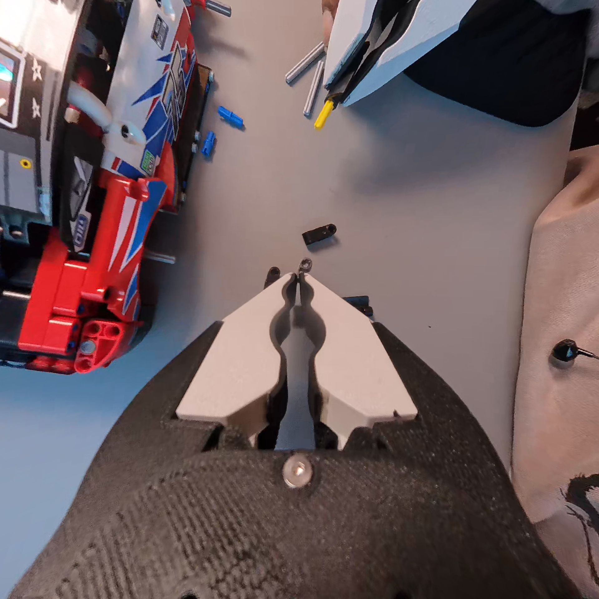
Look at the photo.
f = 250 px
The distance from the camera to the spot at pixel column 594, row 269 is 171 mm.
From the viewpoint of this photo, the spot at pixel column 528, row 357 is 196 mm away.
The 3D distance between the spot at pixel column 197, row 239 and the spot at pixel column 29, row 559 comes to 197 mm.
